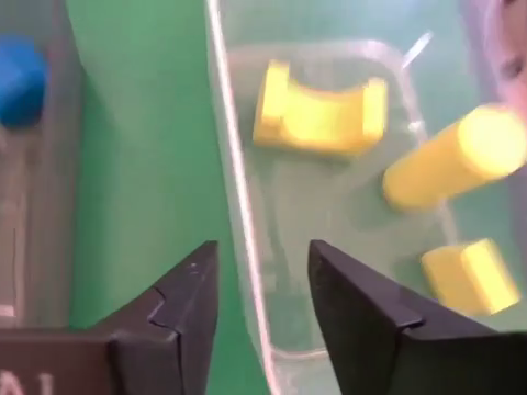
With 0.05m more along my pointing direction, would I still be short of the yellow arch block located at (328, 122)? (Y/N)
Y
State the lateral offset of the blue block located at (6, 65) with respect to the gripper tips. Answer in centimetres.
Best guess: 11.7cm left.
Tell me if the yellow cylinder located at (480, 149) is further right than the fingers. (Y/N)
Y
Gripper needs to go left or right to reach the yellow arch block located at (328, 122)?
Going by the photo, right.
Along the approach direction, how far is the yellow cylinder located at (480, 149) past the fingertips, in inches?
1.7in or so.
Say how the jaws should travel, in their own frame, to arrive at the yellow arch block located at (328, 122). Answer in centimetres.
It's 4.2cm right, 3.0cm up and 9.6cm forward in the gripper's frame.
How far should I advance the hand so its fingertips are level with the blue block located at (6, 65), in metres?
About 0.082m.
